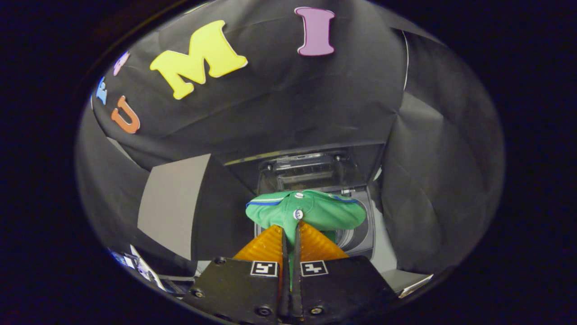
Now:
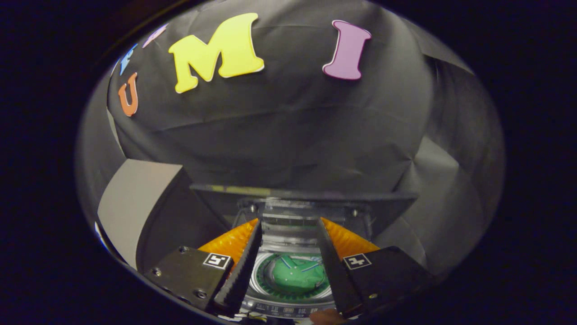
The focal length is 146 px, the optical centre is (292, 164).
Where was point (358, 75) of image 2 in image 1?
[331, 49]
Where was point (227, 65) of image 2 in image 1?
[215, 67]
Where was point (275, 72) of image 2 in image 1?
[258, 63]
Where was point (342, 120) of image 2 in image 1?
[327, 88]
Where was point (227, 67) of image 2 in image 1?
[215, 69]
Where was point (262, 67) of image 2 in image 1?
[246, 62]
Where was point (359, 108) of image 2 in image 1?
[339, 76]
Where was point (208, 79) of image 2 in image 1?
[202, 82]
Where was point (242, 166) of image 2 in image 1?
[252, 143]
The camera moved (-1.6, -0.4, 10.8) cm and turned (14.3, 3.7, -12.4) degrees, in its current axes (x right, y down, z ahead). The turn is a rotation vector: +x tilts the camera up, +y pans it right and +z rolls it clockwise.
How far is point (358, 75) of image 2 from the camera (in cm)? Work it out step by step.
In image 1: (331, 49)
Lens distortion: too large to triangulate
Estimated depth ≈ 35.0 cm
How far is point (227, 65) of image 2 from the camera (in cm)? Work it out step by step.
In image 1: (215, 67)
Lens distortion: too large to triangulate
Estimated depth ≈ 30.1 cm
